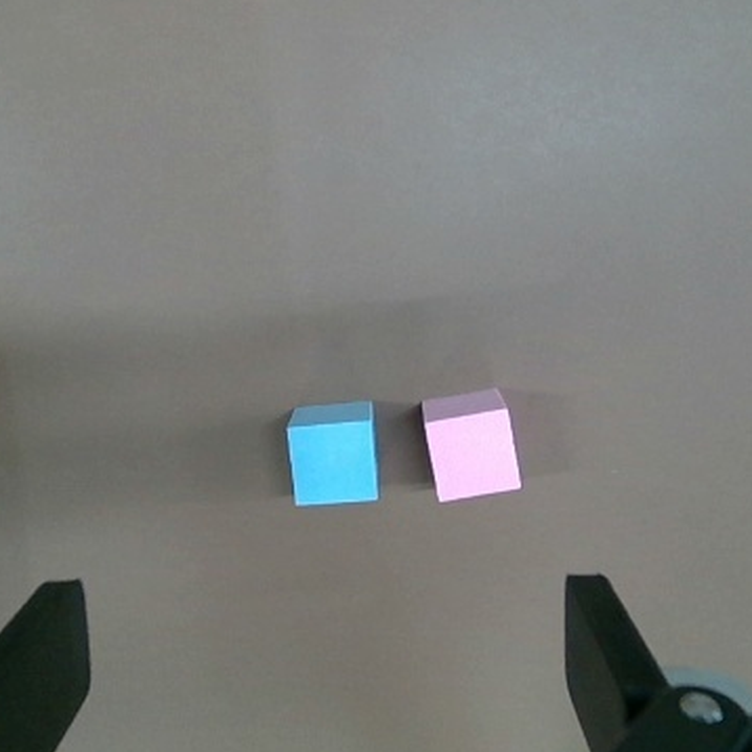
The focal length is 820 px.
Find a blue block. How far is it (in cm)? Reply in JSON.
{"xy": [330, 437], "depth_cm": 58.7}
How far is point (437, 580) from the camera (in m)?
0.657
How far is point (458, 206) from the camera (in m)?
0.619
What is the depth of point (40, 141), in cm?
62.5
